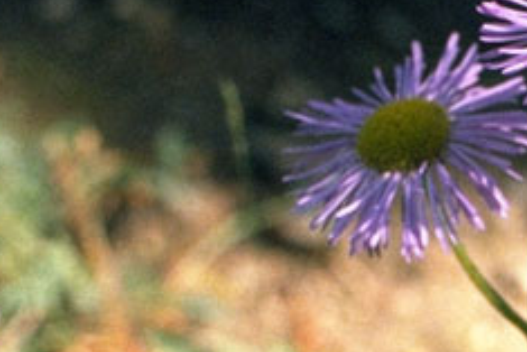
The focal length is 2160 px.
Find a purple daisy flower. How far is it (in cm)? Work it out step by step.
Location: (409, 153)
Edge pixels: (294, 202), (519, 108)
Apparent span = √((519 − 294)² + (202 − 108)²) = 244 px
Actual span ≈ 4.0 cm
Distance = focal length × actual span ÷ apparent span = 2160 × 4.0 ÷ 244 = 35.4 cm
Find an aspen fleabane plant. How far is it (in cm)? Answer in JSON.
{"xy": [476, 135], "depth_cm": 35.2}
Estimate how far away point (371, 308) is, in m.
0.661
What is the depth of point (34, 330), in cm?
62.0
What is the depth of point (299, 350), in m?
0.641
